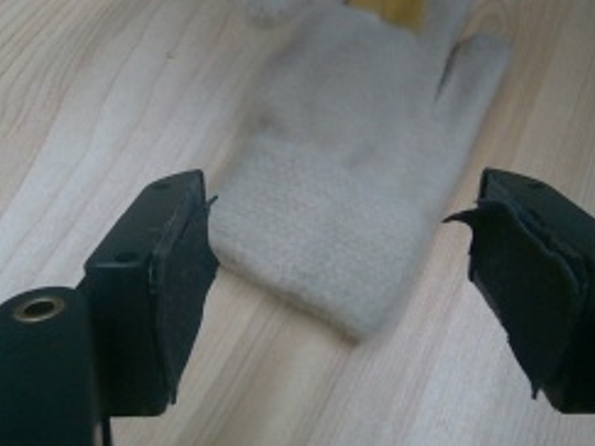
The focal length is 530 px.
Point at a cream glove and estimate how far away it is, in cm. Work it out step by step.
Pixel: (334, 192)
Edges: (257, 93), (454, 180)
Size in pixels = √((454 - 257)² + (180 - 93)²) = 215 px
True size ≈ 9.0 cm
Distance from the camera = focal length × true size / size in pixels = 530 × 9.0 / 215 = 22.2 cm
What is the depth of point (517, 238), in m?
0.09
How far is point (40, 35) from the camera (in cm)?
22.2
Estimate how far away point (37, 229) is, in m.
0.18
